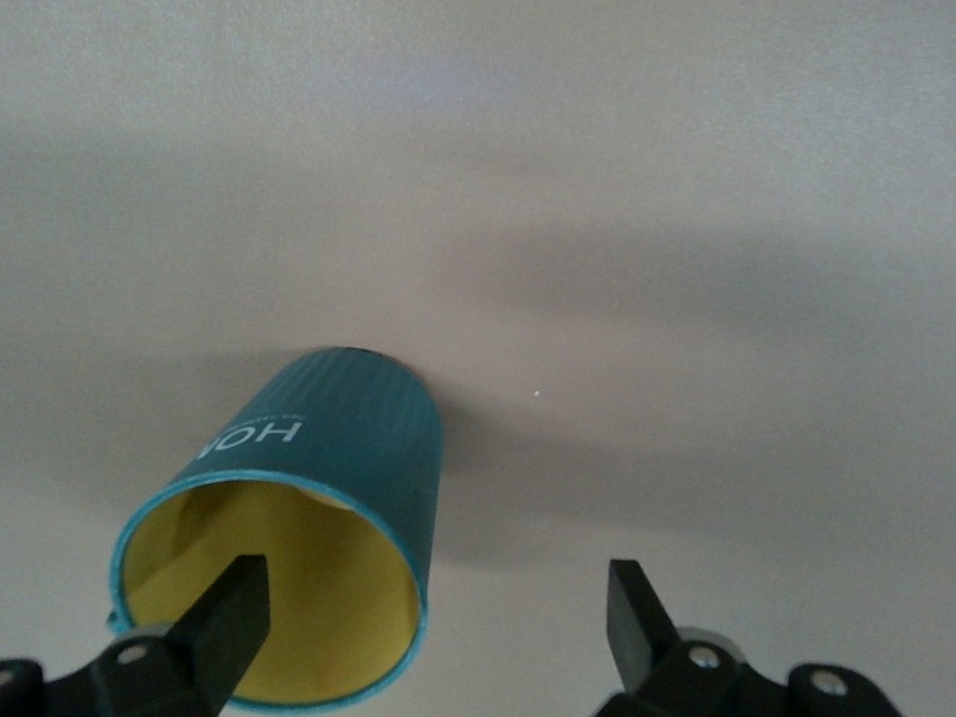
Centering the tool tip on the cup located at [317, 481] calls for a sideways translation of 0.030 meters to the left.
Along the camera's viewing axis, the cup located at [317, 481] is 0.141 meters out.
